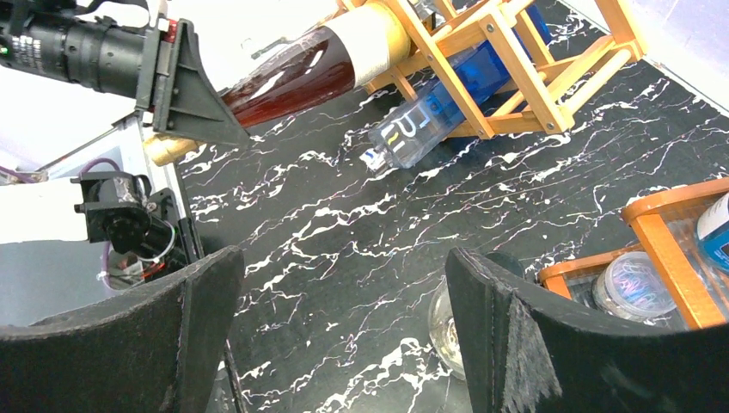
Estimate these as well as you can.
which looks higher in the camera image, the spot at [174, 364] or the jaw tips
The jaw tips are higher in the camera image.
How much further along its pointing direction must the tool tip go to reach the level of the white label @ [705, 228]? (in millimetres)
Approximately 73 mm.
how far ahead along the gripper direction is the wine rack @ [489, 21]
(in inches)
8.9 in ahead.
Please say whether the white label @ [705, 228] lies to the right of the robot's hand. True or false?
True
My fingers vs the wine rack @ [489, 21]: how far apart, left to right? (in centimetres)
11.2 cm to the right, roughly.
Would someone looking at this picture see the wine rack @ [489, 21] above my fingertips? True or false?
True.
